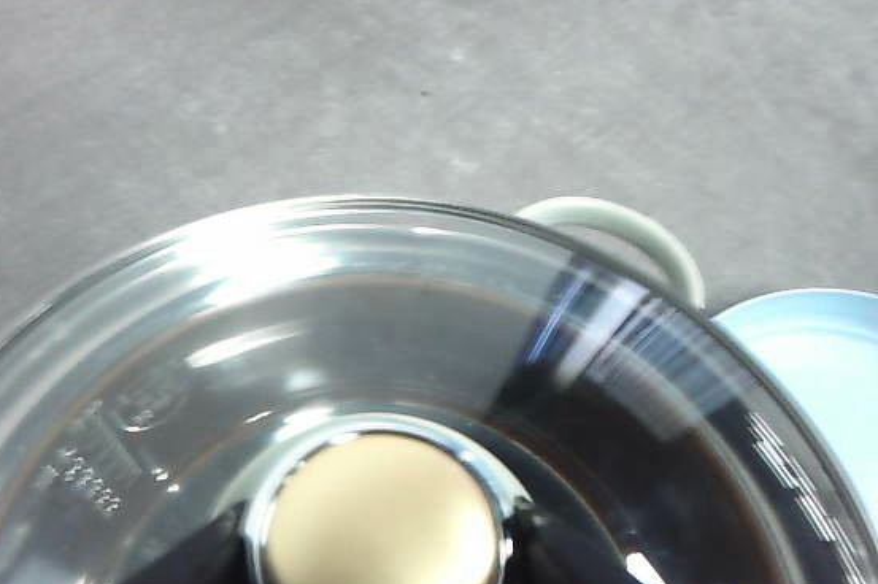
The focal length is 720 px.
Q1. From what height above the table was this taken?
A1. 311 mm.

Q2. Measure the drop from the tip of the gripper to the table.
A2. 180 mm.

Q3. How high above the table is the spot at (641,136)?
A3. 0 mm.

